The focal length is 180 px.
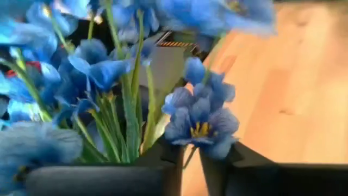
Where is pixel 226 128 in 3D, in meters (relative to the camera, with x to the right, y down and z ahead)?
(0.023, 0.013, 0.074)

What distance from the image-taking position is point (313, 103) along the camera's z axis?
33.5 centimetres

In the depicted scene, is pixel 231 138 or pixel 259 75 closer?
pixel 231 138

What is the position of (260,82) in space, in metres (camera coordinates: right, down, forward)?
(0.209, -0.034, 0.416)

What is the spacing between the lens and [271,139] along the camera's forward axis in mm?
316

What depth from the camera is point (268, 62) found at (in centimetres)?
45.6

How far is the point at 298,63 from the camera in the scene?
0.419 m

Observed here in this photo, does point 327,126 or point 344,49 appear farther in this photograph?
point 344,49

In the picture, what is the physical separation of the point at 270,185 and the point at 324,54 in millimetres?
519

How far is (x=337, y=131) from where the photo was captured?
0.289m

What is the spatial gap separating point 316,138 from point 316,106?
73 mm

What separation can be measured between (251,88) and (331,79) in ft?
0.508

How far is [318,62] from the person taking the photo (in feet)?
1.319

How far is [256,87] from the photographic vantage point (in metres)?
0.411

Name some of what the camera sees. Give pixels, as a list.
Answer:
- thin green stem (191,155)

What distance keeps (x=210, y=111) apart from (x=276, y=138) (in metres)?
0.297

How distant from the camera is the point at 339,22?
0.472 m
